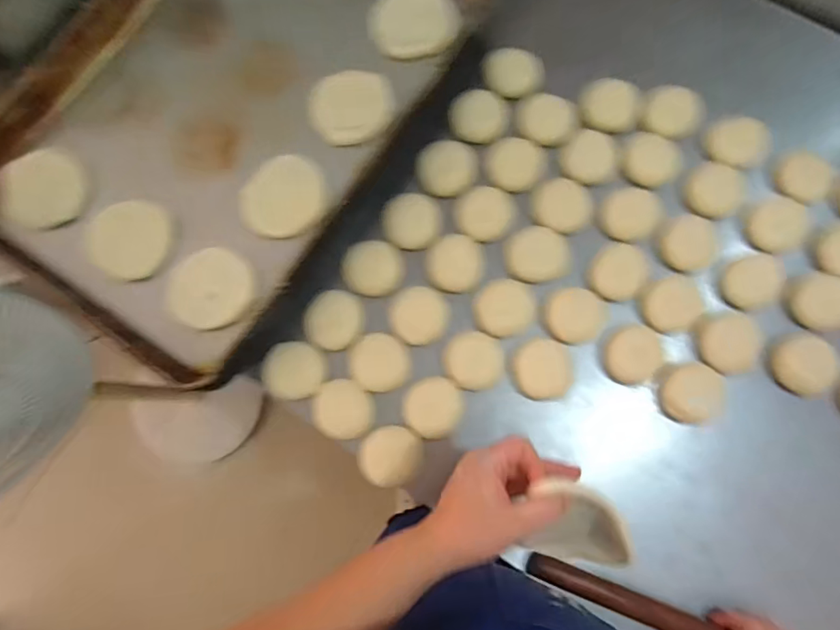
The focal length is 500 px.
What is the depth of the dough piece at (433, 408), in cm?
55.7
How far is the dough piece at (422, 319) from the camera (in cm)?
58.4
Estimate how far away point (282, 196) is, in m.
0.57
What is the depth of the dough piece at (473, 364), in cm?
57.2
